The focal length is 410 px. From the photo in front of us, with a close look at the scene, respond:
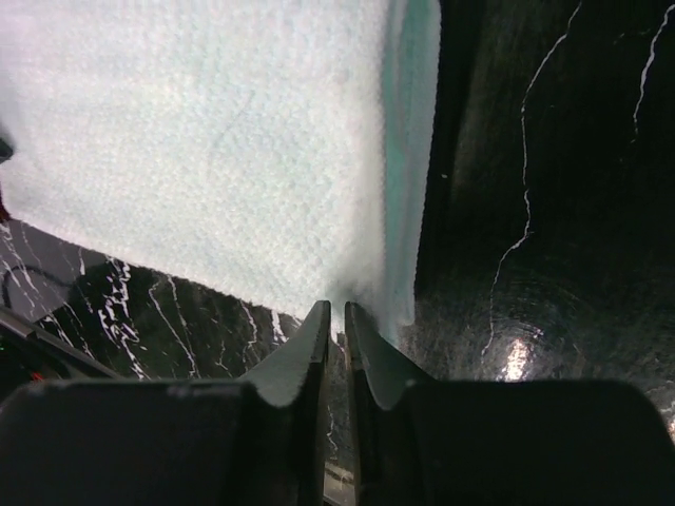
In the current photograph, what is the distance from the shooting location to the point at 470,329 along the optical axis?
14.5cm

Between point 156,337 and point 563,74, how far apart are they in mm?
281

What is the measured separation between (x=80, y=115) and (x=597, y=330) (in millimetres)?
209

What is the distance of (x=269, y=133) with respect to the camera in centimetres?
13.1

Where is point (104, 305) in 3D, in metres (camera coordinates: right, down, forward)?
(-0.176, 0.035, 0.304)

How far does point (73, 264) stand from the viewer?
29.7 cm

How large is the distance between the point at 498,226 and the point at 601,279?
31mm

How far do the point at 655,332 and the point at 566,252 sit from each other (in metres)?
0.03

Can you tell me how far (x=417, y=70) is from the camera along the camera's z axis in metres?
0.10

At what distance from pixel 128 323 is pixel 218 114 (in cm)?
22.2

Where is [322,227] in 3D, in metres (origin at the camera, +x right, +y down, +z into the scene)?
(-0.006, -0.010, 0.137)

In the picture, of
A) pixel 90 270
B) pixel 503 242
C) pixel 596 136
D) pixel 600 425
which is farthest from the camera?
pixel 90 270

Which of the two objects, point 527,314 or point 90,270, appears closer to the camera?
point 527,314

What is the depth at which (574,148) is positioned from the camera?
0.333 ft

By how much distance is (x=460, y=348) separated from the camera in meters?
0.15

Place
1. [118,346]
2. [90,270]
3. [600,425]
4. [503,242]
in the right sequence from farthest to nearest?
[118,346] > [90,270] > [503,242] > [600,425]

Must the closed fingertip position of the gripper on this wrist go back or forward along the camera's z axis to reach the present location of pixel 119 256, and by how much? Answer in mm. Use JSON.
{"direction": "forward", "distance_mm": 53}

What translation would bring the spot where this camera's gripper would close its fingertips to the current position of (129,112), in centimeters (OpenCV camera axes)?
(-7.9, -7.5, 0.7)

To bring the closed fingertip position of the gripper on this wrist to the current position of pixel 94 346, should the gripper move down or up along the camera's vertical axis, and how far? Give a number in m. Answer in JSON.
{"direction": "down", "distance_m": 0.060}

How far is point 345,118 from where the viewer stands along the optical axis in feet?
0.38

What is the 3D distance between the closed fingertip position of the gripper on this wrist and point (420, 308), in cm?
3.1

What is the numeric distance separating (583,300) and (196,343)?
217 millimetres

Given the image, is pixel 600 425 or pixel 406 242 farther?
pixel 406 242

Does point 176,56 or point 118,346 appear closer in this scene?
point 176,56

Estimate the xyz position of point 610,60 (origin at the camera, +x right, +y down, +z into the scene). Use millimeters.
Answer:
(59, -43, 90)

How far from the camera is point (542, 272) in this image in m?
0.12

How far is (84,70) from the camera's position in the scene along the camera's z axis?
157 millimetres
